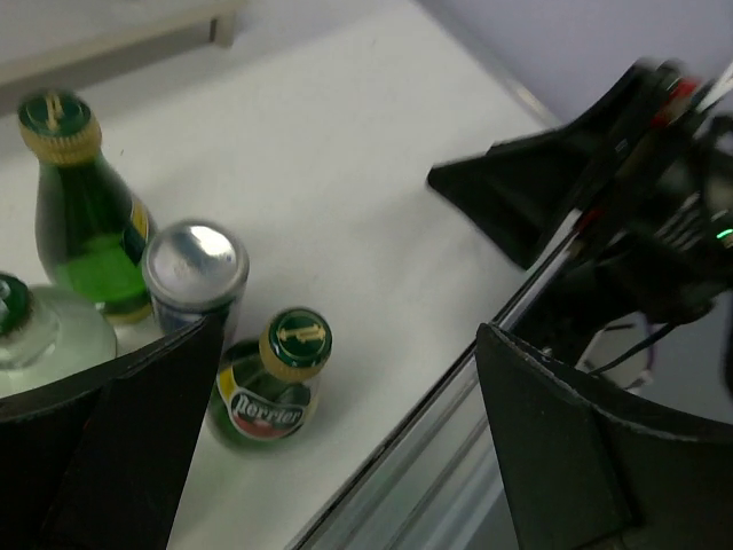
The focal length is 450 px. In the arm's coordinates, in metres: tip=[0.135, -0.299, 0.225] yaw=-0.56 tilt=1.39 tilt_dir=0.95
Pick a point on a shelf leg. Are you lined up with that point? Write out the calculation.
Shelf leg: at (222, 28)
Going straight down, the gripper lands at: (321, 359)
Gap right in the image: about -0.090 m
Gap up in the image: about 0.381 m
Image right, in the arm's axes = (cos(yaw), sin(yaw)) = (cos(-0.56), sin(-0.56)) = (0.847, -0.531)
Image up, in the arm's axes = (-sin(yaw), cos(yaw)) = (0.531, 0.847)
Move = gap right * image right + gap up * image up = -0.090 * (0.847, -0.531) + 0.381 * (0.531, 0.847) = (0.126, 0.370) m
Goal = tip + move = (0.135, -0.299) + (0.126, 0.370) = (0.261, 0.071) m
Distance to move = sqrt(0.126^2 + 0.370^2) = 0.391 m
Lined up (within 0.02 m)? 0.391 >= 0.02, so no
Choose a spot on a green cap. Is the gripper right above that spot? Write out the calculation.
Green cap: at (296, 338)
Going straight down, the gripper lands at: (321, 359)
Gap right in the image: about -0.011 m
Gap up in the image: about 0.006 m
Image right, in the arm's axes = (cos(yaw), sin(yaw)) = (cos(-0.56), sin(-0.56)) = (0.847, -0.531)
Image up, in the arm's axes = (-sin(yaw), cos(yaw)) = (0.531, 0.847)
Move = gap right * image right + gap up * image up = -0.011 * (0.847, -0.531) + 0.006 * (0.531, 0.847) = (-0.006, 0.011) m
Goal = tip + move = (0.135, -0.299) + (-0.006, 0.011) = (0.129, -0.288) m
Distance to move = sqrt((-0.006)^2 + 0.011^2) = 0.013 m
Lined up (within 0.02 m)? 0.013 < 0.02, so yes
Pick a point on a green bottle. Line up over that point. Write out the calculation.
Green bottle: at (95, 228)
Going straight down, the gripper lands at: (321, 359)
Gap right in the image: about -0.108 m
Gap up in the image: about 0.070 m
Image right, in the arm's axes = (cos(yaw), sin(yaw)) = (cos(-0.56), sin(-0.56)) = (0.847, -0.531)
Image up, in the arm's axes = (-sin(yaw), cos(yaw)) = (0.531, 0.847)
Move = gap right * image right + gap up * image up = -0.108 * (0.847, -0.531) + 0.070 * (0.531, 0.847) = (-0.054, 0.117) m
Goal = tip + move = (0.135, -0.299) + (-0.054, 0.117) = (0.081, -0.182) m
Distance to move = sqrt((-0.054)^2 + 0.117^2) = 0.129 m
Lined up already (within 0.02 m)? 0.129 >= 0.02, so no
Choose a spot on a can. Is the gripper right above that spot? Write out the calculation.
Can: at (195, 260)
Going straight down, the gripper lands at: (321, 359)
Gap right in the image: about -0.057 m
Gap up in the image: about 0.057 m
Image right, in the arm's axes = (cos(yaw), sin(yaw)) = (cos(-0.56), sin(-0.56)) = (0.847, -0.531)
Image up, in the arm's axes = (-sin(yaw), cos(yaw)) = (0.531, 0.847)
Move = gap right * image right + gap up * image up = -0.057 * (0.847, -0.531) + 0.057 * (0.531, 0.847) = (-0.018, 0.079) m
Goal = tip + move = (0.135, -0.299) + (-0.018, 0.079) = (0.117, -0.220) m
Distance to move = sqrt((-0.018)^2 + 0.079^2) = 0.081 m
Lined up (within 0.02 m)? 0.081 >= 0.02, so no
